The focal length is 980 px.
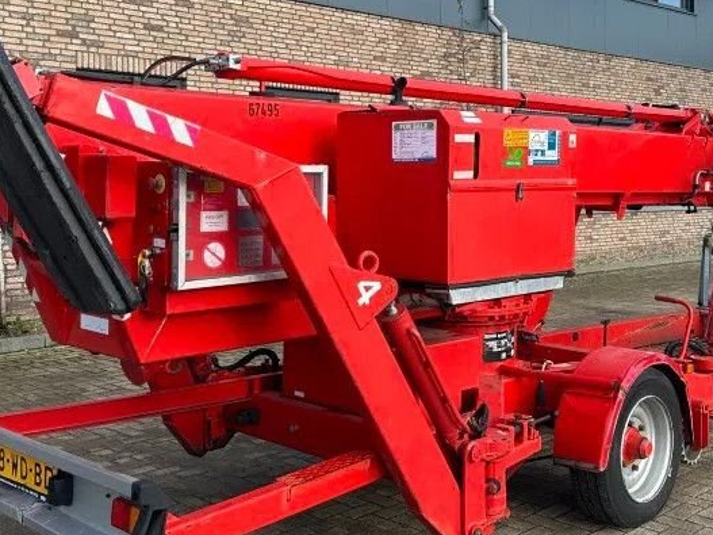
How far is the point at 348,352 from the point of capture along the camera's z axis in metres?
3.67

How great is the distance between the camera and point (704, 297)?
310 inches

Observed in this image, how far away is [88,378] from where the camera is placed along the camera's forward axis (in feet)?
26.1

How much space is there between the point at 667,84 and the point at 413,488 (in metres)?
14.0

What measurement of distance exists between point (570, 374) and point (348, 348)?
1.53m

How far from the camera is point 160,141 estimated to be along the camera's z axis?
3.16 metres

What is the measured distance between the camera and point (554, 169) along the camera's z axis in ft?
14.9

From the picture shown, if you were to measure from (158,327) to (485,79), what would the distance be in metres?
10.2

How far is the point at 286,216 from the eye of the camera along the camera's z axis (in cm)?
346

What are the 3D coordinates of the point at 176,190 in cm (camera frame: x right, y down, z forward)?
(-63, -27, 348)

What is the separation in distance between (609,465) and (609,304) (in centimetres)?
757

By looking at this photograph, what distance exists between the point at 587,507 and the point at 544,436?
1.74 metres

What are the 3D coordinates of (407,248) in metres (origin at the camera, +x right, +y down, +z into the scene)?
(0.22, -0.08, 4.10)

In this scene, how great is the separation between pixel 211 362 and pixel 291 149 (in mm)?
1296

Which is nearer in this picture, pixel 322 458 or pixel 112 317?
pixel 112 317

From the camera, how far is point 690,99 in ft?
55.2

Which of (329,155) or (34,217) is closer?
(34,217)

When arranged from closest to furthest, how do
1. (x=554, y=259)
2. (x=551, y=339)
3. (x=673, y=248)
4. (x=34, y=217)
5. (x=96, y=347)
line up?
(x=34, y=217)
(x=96, y=347)
(x=554, y=259)
(x=551, y=339)
(x=673, y=248)

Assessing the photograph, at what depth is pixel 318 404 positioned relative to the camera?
4.62 meters

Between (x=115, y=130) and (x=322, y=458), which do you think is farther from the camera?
(x=322, y=458)

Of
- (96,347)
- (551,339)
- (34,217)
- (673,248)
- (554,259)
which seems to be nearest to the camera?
(34,217)

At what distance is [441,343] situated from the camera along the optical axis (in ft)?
14.4

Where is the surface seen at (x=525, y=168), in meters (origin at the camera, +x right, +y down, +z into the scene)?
(0.75, -0.44, 4.33)
